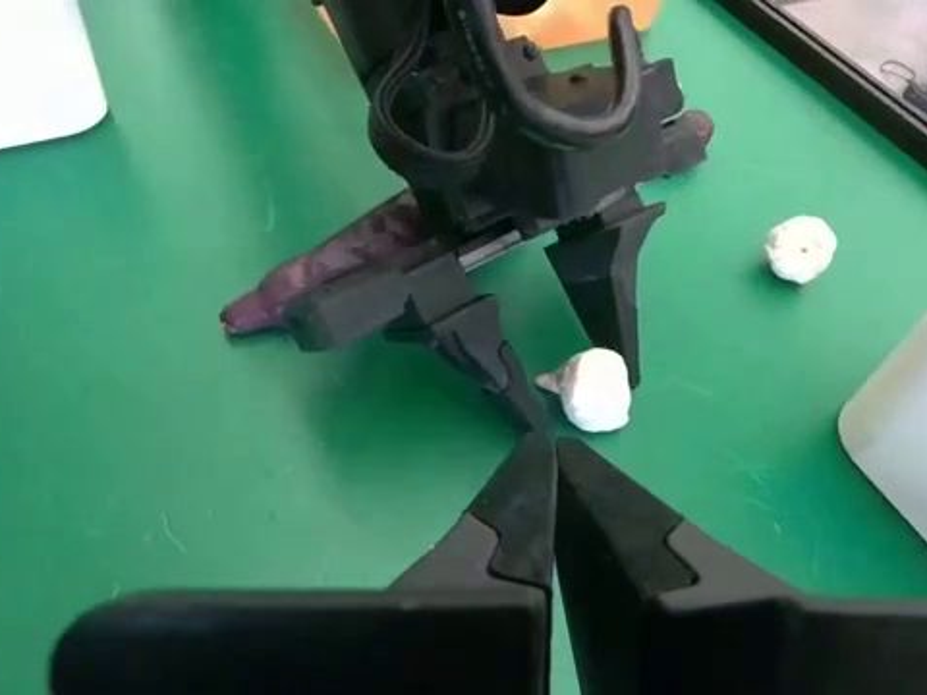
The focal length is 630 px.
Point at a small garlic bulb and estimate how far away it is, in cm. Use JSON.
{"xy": [588, 383], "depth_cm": 25.5}
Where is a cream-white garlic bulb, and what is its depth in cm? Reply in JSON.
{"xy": [802, 242], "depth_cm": 32.2}
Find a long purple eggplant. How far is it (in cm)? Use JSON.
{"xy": [369, 242], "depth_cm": 27.3}
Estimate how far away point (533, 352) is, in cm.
29.0
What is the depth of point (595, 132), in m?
0.174
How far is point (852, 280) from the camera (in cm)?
34.6
